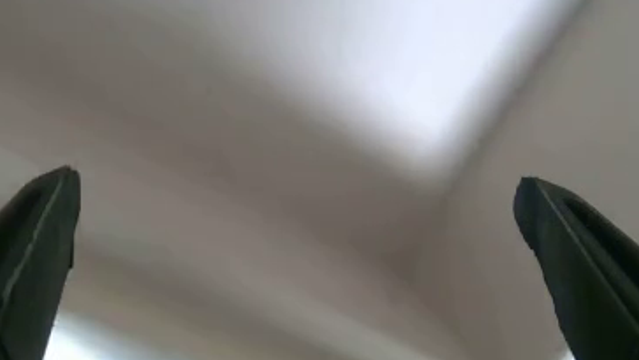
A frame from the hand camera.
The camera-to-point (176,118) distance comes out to 0.31 m.
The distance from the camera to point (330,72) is 0.33 m.
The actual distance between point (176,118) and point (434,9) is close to 0.16 m.
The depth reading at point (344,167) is 0.34 m.
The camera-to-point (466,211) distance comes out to 0.33 m.
